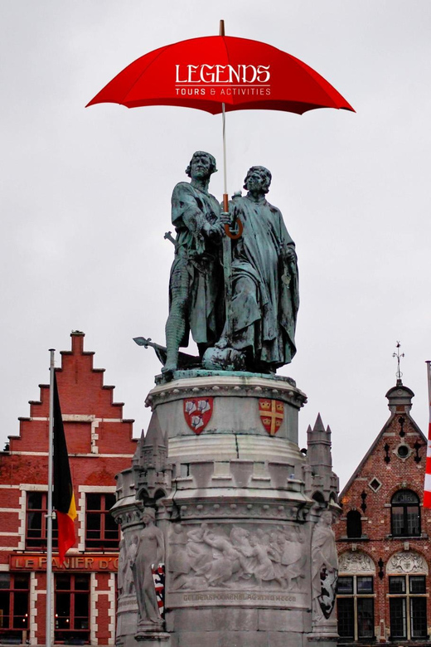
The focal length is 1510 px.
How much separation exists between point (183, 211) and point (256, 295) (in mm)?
1976

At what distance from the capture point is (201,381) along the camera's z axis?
2562cm

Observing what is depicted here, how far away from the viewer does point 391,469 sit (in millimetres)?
56750

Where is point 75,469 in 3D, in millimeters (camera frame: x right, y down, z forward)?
(-4901, 5103, 52812)

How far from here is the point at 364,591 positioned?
5553 centimetres

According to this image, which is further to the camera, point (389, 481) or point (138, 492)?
point (389, 481)

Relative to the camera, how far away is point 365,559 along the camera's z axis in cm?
5594

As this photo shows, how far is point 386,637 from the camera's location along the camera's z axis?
180 ft

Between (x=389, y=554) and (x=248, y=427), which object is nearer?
(x=248, y=427)

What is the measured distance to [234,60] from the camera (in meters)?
27.8

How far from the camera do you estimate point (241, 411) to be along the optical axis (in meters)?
25.6

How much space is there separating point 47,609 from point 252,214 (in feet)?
43.6

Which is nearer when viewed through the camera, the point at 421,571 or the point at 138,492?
the point at 138,492

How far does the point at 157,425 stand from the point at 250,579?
3.02 meters

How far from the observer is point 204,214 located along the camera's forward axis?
2683cm

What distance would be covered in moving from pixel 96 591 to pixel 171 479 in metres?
27.9

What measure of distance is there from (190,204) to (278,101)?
2950 millimetres

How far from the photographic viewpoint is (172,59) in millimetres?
27703

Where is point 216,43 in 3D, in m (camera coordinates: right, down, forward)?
(0.02, -5.15, 27.88)

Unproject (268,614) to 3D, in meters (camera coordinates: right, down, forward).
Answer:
(0.85, 4.69, 24.44)

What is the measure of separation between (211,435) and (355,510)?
104 ft
